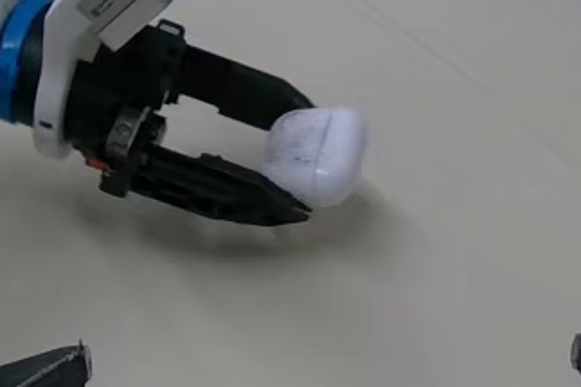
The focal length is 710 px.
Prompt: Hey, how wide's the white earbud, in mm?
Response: 42 millimeters

